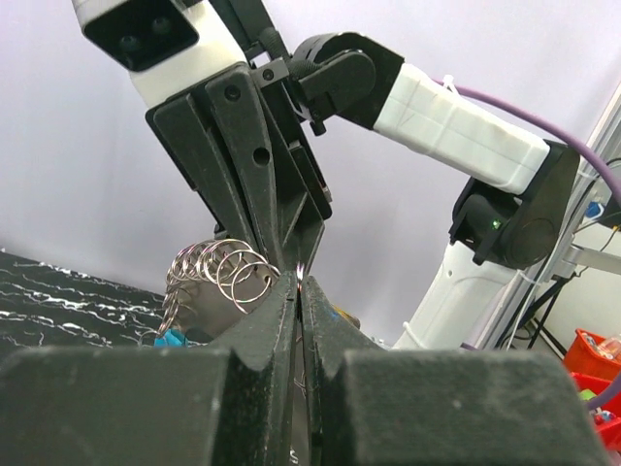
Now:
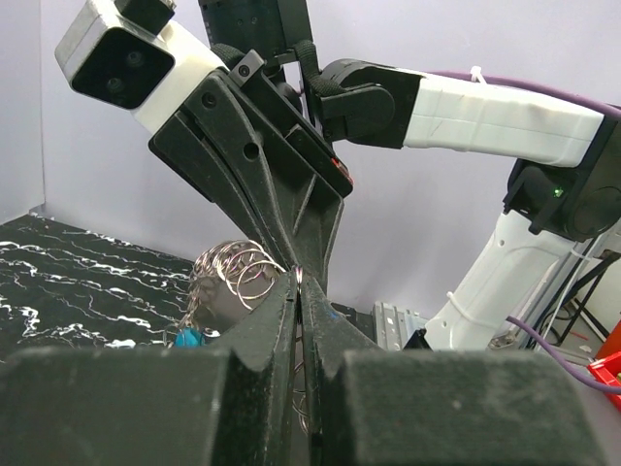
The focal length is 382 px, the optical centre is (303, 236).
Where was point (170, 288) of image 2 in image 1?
[128, 322]
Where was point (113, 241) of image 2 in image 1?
[68, 273]
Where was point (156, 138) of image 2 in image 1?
moved
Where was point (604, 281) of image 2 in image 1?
[559, 300]
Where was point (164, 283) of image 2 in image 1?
[122, 317]
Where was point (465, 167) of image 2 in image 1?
[422, 197]
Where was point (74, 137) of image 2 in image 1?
[29, 166]
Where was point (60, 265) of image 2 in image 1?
[9, 300]
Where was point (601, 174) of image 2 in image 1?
[539, 209]
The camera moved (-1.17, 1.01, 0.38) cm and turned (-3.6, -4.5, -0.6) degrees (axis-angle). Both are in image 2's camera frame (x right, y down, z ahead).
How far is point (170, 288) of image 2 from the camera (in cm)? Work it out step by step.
Same point in image 1: (128, 322)
Lens distortion: small
Corrected for the turn = (128, 322) rotated by (3.6, 4.5, 0.6) degrees = (164, 293)
Shift in x = 164 - 170 = -6 px, too small to triangulate
Depth ≈ 68.0 cm
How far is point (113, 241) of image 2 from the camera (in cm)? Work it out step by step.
Same point in image 1: (68, 273)
Lens distortion: small
Corrected for the turn = (68, 273) rotated by (3.6, 4.5, 0.6) degrees = (108, 246)
Shift in x = 108 - 113 = -5 px, too small to triangulate
Depth ≈ 76.4 cm
